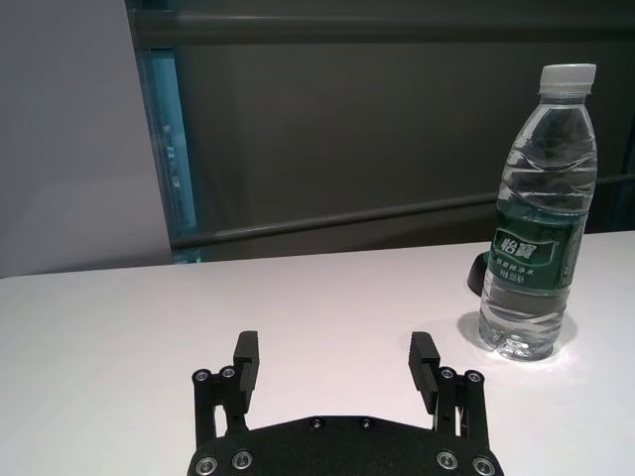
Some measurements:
Question: If you stretched a string from the bottle at pixel 541,213 straight to the spot at 608,90, how long would it be?
Answer: 115.2 cm

Question: Q: distance between the spot at 251,421 and the spot at 576,287?
Answer: 38.3 cm

Question: How far away does the spot at 608,90 sit from the point where this was shot?
Answer: 111.2 cm

